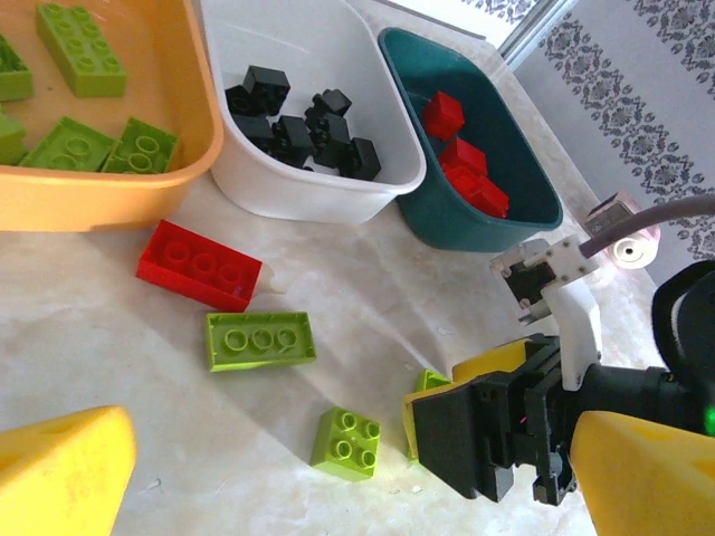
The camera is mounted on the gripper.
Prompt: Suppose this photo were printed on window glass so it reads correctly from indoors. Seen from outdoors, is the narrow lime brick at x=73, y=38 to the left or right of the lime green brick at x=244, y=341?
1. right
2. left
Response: 1.

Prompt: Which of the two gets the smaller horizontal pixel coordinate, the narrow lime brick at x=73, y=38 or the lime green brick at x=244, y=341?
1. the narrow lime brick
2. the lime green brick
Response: 1.

